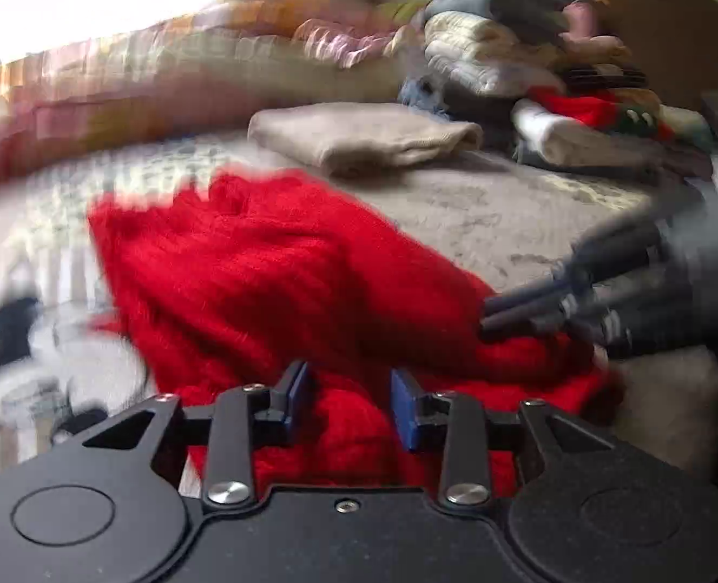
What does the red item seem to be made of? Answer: Knitted fabric
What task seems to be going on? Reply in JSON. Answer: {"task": "folding clothes"}
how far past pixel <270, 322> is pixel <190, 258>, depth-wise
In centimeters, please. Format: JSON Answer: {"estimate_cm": 3.1}
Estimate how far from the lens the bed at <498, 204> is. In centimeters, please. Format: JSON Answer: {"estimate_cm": 37.9}
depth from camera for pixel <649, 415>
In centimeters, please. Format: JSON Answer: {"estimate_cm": 15.4}
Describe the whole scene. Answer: A dark gripper with blue pads is at a rumpled red knit garment lying on a patterned cloth surface, while another dark robotic hand or gripper reaches in from the right. A folded beige cloth and stacks of folded clothes sit behind it. The background is blurry, with a bright area at the upper left.
